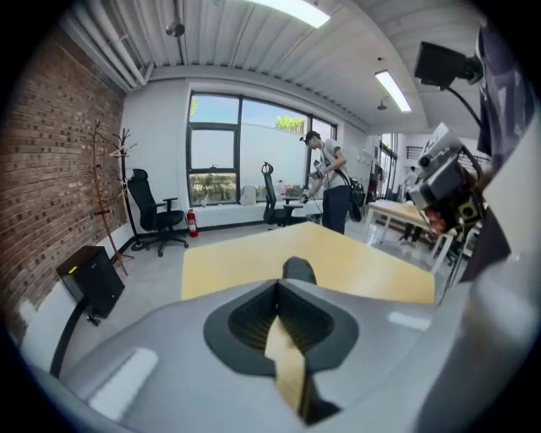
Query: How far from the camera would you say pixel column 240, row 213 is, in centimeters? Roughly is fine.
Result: around 235 centimeters
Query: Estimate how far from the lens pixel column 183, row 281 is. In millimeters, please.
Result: around 254 millimeters
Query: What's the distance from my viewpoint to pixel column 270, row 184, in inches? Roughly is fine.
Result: around 62 inches
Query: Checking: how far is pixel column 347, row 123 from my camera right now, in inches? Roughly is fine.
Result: around 109 inches
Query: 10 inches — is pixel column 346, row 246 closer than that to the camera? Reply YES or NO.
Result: NO
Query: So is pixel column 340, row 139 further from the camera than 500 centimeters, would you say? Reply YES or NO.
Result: NO
